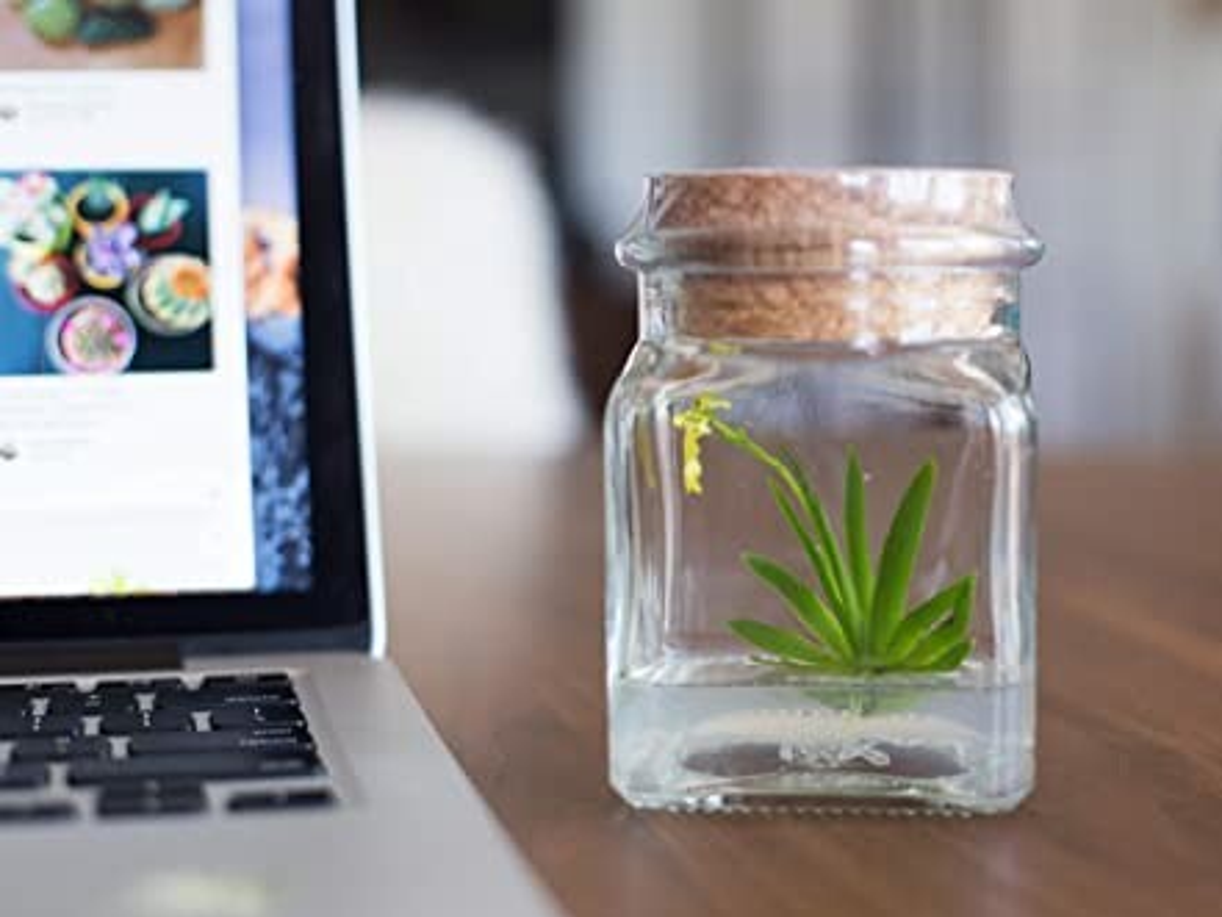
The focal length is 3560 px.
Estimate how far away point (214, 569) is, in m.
0.68
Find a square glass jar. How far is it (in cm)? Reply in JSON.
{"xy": [824, 494], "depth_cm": 60.7}
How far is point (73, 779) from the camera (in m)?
0.55
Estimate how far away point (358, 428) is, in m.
0.69
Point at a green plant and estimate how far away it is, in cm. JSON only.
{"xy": [843, 569], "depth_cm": 59.7}
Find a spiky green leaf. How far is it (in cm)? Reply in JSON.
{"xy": [899, 558], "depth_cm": 59.3}
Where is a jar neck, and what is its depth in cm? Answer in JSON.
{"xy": [829, 306], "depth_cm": 58.2}
